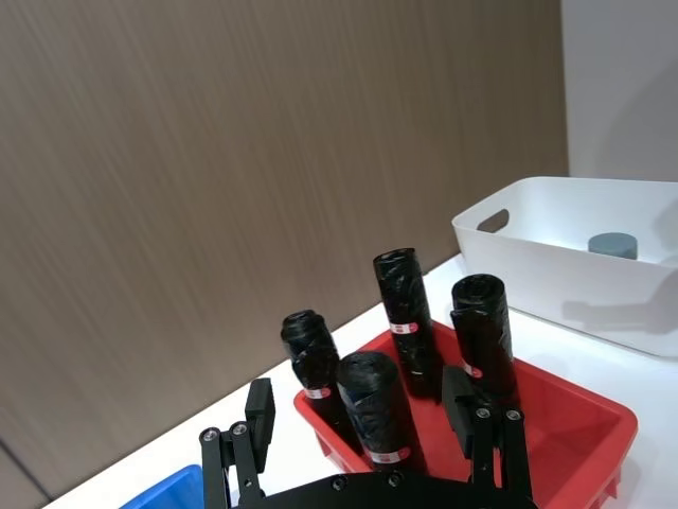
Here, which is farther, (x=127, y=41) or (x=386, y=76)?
(x=386, y=76)

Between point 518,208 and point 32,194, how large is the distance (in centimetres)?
64.5

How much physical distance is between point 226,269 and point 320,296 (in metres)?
0.150

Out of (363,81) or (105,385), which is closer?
(105,385)

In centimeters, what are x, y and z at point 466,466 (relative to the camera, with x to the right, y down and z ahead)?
(11.5, 19.9, 37.9)

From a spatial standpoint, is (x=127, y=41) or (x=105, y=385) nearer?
(x=127, y=41)

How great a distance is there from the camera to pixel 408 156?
0.647 metres

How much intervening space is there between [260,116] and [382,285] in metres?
0.265

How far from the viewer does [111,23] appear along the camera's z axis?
1.374 ft

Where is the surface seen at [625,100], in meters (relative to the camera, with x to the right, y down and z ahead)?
(0.505, -0.263, 0.734)

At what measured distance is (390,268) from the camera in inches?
16.34

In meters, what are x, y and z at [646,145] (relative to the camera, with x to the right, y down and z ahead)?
(0.544, -0.182, 0.735)

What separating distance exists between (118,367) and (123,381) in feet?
0.066

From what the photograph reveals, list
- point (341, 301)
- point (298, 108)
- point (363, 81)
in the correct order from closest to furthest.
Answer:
point (298, 108) → point (363, 81) → point (341, 301)

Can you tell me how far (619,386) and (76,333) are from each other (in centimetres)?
57.4

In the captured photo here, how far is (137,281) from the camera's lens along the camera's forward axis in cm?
48.2

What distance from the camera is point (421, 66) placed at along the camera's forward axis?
0.624 m

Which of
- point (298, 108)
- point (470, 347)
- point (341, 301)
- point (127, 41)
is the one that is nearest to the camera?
point (470, 347)

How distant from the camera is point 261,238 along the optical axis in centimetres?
55.0

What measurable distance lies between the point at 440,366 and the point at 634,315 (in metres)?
0.200

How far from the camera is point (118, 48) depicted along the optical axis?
42.6cm

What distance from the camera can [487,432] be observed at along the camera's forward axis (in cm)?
15.3

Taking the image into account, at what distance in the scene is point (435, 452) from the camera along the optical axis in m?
0.400
